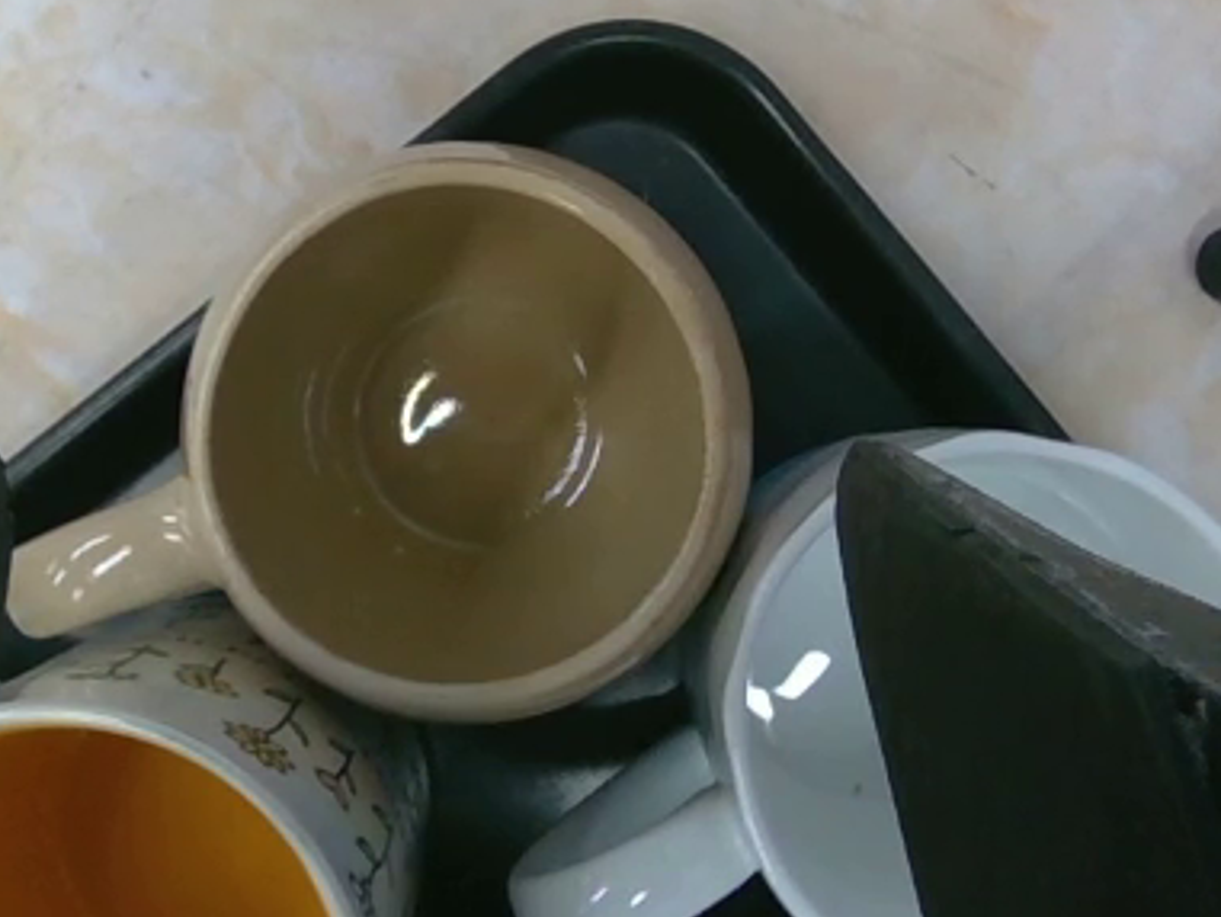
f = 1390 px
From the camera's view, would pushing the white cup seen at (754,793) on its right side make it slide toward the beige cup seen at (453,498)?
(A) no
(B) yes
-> B
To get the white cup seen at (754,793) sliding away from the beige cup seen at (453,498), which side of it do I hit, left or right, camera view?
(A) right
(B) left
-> B
